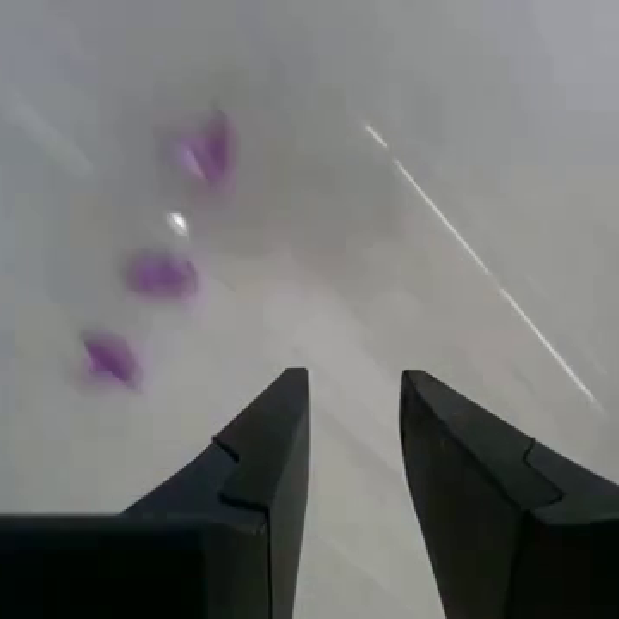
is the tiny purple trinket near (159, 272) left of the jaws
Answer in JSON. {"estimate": true}
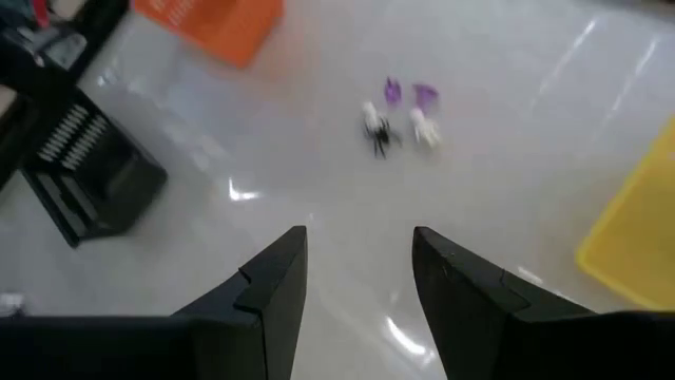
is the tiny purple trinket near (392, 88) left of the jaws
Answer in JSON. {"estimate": false}
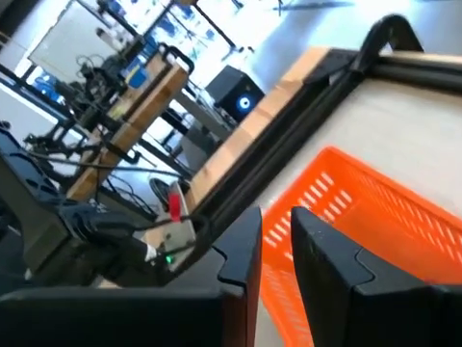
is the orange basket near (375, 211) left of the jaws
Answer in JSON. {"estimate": false}
